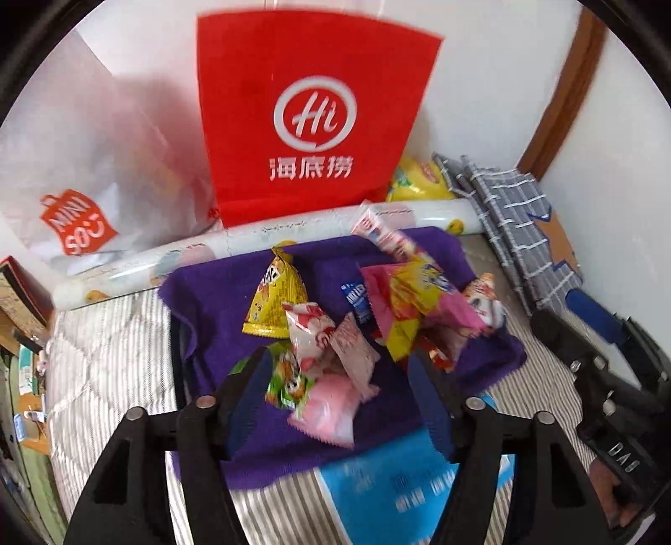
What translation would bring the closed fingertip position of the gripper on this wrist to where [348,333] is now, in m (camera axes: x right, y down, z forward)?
(0.007, 0.006, 0.087)

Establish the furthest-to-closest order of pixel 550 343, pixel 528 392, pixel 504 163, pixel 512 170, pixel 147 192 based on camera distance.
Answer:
pixel 504 163
pixel 512 170
pixel 528 392
pixel 147 192
pixel 550 343

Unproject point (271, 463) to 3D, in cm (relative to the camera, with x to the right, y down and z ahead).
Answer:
(-5.2, 13.5, 15.7)

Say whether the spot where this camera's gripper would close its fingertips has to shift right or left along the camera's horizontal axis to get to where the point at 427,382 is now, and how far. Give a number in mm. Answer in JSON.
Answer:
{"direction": "right", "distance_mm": 32}

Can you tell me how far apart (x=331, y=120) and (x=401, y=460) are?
0.304 meters

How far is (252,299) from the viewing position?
25.8 cm

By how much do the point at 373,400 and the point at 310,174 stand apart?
24.9cm

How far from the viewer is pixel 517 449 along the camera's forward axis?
55 mm

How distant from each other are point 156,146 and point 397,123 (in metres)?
0.269

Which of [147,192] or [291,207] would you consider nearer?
[147,192]

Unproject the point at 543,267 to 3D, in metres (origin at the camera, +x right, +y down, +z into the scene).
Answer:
(0.342, -0.029, 0.336)

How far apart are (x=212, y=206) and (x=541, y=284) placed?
1.620 ft

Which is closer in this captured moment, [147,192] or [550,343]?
[550,343]

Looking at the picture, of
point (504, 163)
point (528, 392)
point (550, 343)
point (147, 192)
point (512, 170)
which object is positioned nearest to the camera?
point (550, 343)

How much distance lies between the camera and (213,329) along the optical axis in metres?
0.233

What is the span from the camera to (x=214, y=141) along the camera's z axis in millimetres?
205

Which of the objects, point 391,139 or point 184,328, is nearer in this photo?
point 184,328

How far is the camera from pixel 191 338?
0.204m

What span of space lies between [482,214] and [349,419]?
35.5 cm

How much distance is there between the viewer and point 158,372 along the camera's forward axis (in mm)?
200

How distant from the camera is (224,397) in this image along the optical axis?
0.238 feet

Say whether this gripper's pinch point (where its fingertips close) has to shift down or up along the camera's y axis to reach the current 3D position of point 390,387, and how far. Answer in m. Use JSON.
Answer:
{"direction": "down", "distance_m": 0.062}

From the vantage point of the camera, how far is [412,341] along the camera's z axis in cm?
21.3

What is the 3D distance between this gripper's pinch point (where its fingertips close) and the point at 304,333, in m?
0.077

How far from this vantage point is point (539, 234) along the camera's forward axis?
38.2 cm

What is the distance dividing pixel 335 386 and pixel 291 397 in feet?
0.129

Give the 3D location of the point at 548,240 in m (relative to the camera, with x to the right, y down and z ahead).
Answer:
(0.406, -0.088, 0.380)
